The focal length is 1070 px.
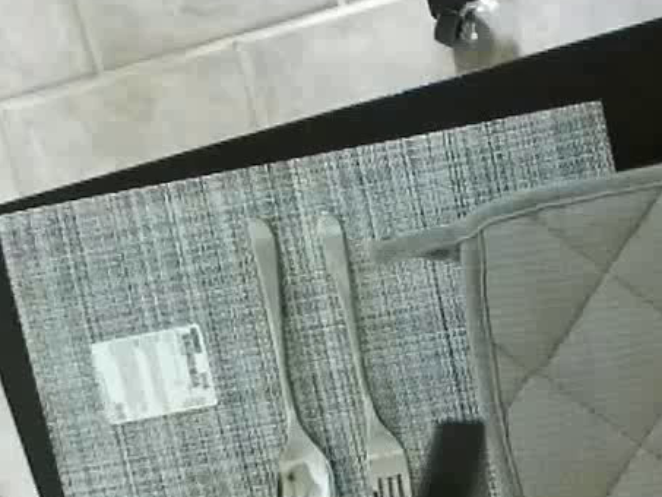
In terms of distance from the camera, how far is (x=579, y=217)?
437 mm

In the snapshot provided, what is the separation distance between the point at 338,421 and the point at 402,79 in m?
0.823

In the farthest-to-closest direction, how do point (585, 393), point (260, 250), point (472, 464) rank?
point (260, 250)
point (585, 393)
point (472, 464)

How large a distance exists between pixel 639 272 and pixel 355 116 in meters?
0.201

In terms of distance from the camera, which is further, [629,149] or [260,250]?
[260,250]

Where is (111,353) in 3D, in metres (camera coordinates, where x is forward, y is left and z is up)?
(0.618, 0.115, -0.058)

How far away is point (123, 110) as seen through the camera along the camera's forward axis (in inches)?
56.85

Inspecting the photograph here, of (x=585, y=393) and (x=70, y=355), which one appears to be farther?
(x=70, y=355)

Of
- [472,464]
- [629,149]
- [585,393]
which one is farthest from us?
[629,149]

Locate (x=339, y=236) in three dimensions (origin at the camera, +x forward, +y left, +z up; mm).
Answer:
(581, -6, 6)

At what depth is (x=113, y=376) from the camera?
61.8 centimetres

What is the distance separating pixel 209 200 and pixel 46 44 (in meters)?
0.937

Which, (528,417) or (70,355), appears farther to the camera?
(70,355)

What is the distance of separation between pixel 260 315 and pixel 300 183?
74 millimetres

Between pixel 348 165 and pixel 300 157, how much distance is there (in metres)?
0.026

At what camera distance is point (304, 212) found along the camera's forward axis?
0.585m

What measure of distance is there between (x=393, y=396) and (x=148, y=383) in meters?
0.134

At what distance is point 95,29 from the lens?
4.750 feet

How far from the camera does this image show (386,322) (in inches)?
22.73

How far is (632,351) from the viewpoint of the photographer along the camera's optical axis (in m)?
0.431

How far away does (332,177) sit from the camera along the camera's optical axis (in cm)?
58.0

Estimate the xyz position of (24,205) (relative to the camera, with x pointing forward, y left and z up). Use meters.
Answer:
(0.626, 0.158, 0.021)

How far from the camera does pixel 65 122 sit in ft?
4.805
